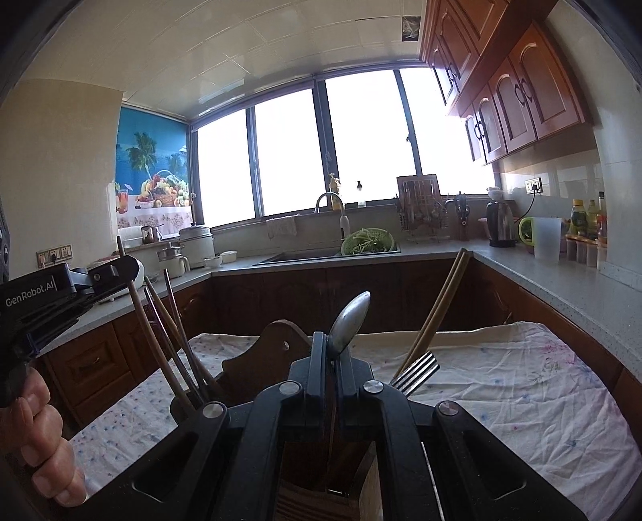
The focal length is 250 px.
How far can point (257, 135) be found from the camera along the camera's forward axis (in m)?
1.890

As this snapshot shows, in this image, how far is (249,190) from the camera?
2.005 meters

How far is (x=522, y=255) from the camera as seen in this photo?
766mm

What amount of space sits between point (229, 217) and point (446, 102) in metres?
2.037

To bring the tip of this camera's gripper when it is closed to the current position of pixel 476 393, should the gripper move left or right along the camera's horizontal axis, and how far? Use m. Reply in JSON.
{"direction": "right", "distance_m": 0.206}

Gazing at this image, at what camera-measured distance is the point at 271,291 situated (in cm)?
130.6

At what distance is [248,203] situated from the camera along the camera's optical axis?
203.5cm

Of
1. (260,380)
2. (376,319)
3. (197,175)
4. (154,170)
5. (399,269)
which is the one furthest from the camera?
(197,175)

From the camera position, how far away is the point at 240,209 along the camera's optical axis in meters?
2.066

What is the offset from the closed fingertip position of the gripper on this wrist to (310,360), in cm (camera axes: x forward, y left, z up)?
(-3.2, 0.8, 0.1)

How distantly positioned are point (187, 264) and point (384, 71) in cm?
212.4

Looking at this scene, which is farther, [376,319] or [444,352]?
[376,319]

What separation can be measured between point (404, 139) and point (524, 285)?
1.524 m

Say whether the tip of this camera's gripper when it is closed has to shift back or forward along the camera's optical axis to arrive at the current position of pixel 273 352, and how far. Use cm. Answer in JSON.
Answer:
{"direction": "forward", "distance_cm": 3.1}

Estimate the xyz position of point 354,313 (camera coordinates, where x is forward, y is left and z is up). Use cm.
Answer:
(10.8, -1.2, -1.7)

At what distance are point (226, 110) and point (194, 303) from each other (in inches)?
73.12

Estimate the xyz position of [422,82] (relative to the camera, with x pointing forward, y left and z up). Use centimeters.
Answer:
(144.0, -77.9, 156.3)

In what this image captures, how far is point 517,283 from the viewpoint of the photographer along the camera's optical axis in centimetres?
57.3

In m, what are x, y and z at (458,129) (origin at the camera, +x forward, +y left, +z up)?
(1.461, -1.017, 1.120)

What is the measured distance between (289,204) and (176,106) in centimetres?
152.8

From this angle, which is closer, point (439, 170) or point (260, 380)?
point (260, 380)

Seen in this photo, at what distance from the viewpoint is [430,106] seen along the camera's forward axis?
148.4cm

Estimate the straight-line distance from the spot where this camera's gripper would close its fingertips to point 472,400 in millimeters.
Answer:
266

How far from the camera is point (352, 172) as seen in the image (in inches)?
69.41

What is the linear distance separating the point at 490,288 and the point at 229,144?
230.7cm

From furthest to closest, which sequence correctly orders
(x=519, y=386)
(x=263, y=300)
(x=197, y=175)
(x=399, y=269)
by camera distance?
(x=197, y=175)
(x=263, y=300)
(x=399, y=269)
(x=519, y=386)
